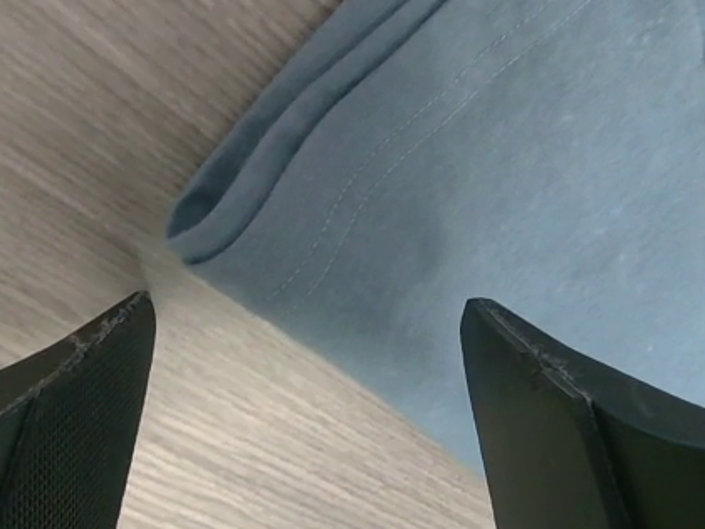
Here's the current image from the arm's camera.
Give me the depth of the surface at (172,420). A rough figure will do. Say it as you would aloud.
Seventeen centimetres
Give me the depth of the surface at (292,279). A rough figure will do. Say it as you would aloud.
Sixteen centimetres
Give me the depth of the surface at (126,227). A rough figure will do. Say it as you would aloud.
Fourteen centimetres
